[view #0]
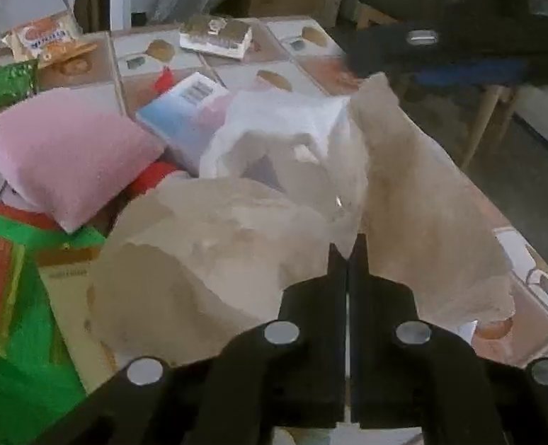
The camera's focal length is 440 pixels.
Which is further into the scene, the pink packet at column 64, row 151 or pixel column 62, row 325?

The pink packet at column 64, row 151.

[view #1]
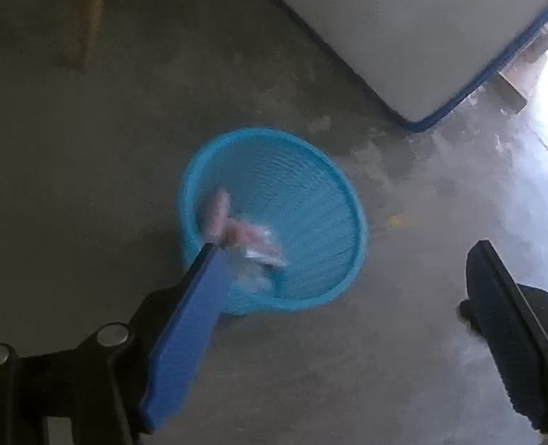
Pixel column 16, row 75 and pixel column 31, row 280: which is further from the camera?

Pixel column 16, row 75.

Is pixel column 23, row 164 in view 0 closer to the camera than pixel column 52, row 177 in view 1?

Yes.

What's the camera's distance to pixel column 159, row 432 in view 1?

~58.2 cm.

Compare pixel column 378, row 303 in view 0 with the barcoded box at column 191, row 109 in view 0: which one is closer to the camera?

Pixel column 378, row 303 in view 0.

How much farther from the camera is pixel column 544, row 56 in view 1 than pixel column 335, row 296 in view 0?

160.4 cm.

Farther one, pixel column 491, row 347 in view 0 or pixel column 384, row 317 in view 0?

Pixel column 491, row 347 in view 0.

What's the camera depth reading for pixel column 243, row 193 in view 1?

~69.7 cm.

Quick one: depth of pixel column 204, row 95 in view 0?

~29.4 cm.

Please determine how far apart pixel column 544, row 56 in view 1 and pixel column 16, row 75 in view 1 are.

~214.1 cm.

